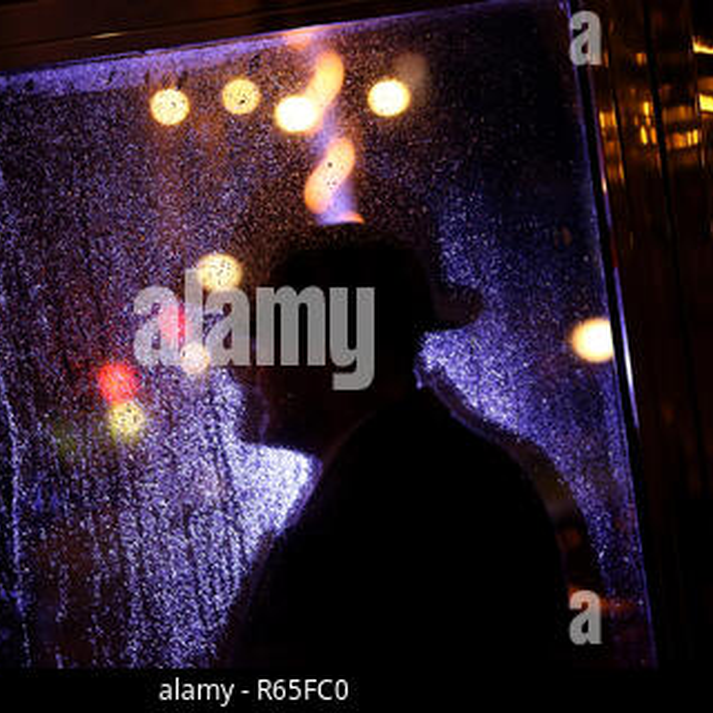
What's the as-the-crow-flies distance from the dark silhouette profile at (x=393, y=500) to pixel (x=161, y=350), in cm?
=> 33.0
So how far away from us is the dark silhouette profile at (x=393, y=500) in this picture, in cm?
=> 126.1
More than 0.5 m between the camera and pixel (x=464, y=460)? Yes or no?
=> yes
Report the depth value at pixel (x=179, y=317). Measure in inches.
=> 50.3
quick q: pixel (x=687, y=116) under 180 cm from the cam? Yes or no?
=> yes
